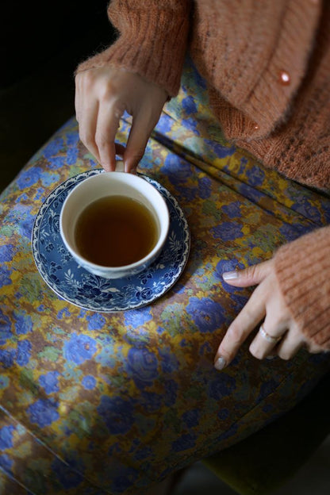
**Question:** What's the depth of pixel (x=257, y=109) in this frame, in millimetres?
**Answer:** Approx. 602 millimetres

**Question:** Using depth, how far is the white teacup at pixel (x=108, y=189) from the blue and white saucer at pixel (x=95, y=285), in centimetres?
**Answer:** Approx. 8.9 centimetres

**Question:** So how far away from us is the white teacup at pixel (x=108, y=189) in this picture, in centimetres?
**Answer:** Approx. 63.5 centimetres

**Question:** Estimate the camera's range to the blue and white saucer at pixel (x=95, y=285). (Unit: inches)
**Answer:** Approx. 24.2 inches

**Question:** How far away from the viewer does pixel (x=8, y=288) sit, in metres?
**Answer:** Approx. 0.626 metres

